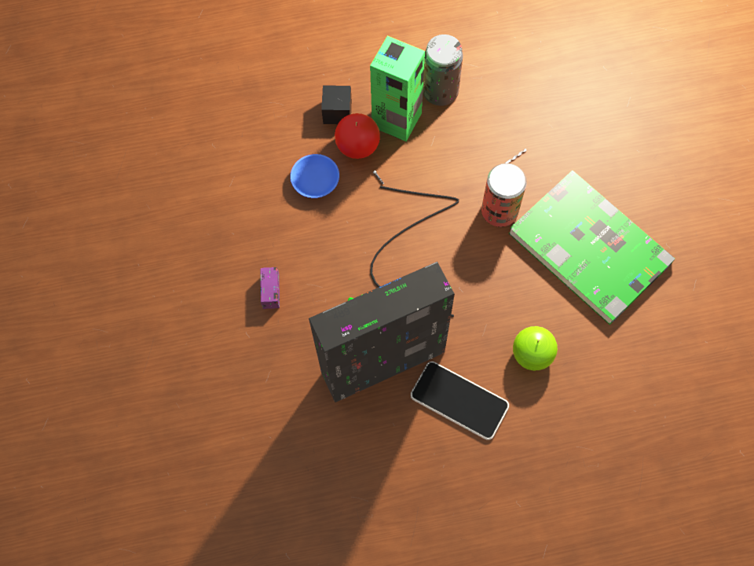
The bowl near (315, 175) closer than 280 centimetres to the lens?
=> Yes
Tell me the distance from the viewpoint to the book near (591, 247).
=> 171 centimetres.
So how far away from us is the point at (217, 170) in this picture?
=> Roughly 180 centimetres.
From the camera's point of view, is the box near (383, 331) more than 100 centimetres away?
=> Yes
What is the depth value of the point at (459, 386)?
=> Maybe 164 centimetres.
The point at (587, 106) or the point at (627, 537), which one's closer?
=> The point at (627, 537).
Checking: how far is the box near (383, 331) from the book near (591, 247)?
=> Somewhere around 48 centimetres.
